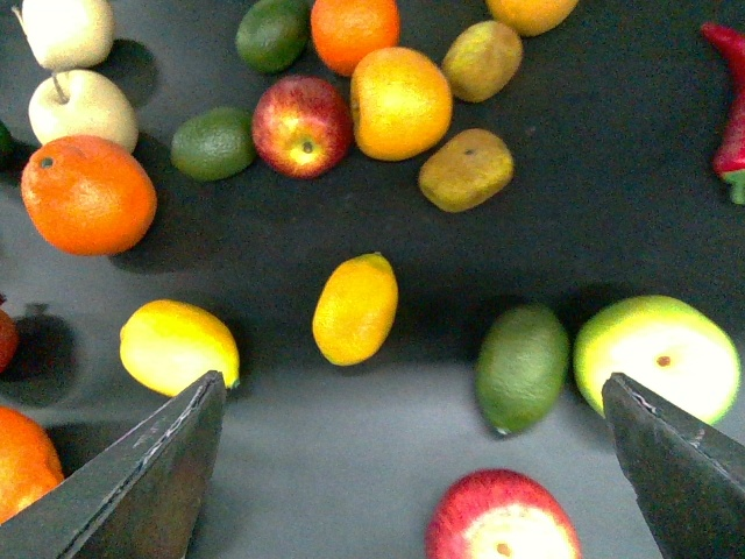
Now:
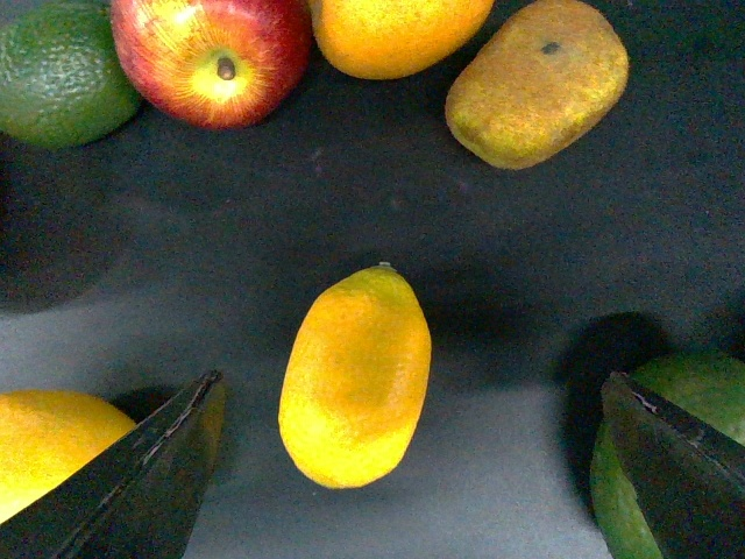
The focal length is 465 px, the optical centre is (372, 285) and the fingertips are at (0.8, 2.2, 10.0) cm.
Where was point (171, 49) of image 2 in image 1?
[284, 136]
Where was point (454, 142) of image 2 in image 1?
[423, 196]
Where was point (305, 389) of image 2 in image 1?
[327, 308]
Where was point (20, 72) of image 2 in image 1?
[200, 140]
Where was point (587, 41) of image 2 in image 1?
[487, 150]
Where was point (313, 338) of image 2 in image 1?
[334, 283]
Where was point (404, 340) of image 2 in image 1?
[383, 289]
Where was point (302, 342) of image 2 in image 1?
[327, 287]
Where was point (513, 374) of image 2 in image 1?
[441, 326]
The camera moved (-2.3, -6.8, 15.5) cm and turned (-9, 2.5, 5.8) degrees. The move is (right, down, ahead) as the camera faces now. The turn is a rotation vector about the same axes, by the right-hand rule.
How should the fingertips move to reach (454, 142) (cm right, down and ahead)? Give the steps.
Match in image 1: (423, 196)
Lens distortion: small
Corrected for the turn = (423, 196) rotated by (9, -2.5, -5.8) degrees = (391, 114)
Parallax in x = 391 − 454 = -63 px
Pixels from centre = 391 − 372 = 19 px
Depth = (focal length × move right − pixels from centre × move ahead) / parallax = (465 × (-2.3) − 19 × 15.5) / (-63) = (-1069.5 − 294.5) / (-63) = -1364 / (-63) = 21.7 cm
Right of the camera = (x − centre x) × depth / focal length = (454 − 372) × 21.7 / 465 = 3.8 cm
Down from the camera = (y − centre y) × depth / focal length = (142 − 285) × 21.7 / 465 = -6.7 cm
Offset = (right, down, depth) − fingertips = (3.8, -6.7, 21.7) − (0.8, 2.2, 10.0) = (3.0, -8.9, 11.7) cm
Would the fingertips close on that exact spot? no
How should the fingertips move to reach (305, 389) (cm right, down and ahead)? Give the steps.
Match in image 1: (327, 308)
Lens distortion: small
Corrected for the turn = (327, 308) rotated by (9, -2.5, -5.8) degrees = (305, 240)
Parallax in y = 240 − 389 = -149 px
Pixels from centre = 240 − 285 = -45 px
Depth = (focal length × move down − pixels from centre × move ahead) / parallax = (465 × (-6.8) − (-45) × 15.5) / (-149) = (-3162 − (-697.5)) / (-149) = -2464.5 / (-149) = 16.5 cm
Right of the camera = (x − centre x) × depth / focal length = (305 − 372) × 16.5 / 465 = -2.4 cm
Down from the camera = (y − centre y) × depth / focal length = (389 − 285) × 16.5 / 465 = 3.7 cm
Offset = (right, down, depth) − fingertips = (-2.4, 3.7, 16.5) − (0.8, 2.2, 10.0) = (-3.2, 1.5, 6.5) cm
Would the fingertips close on that exact spot? no
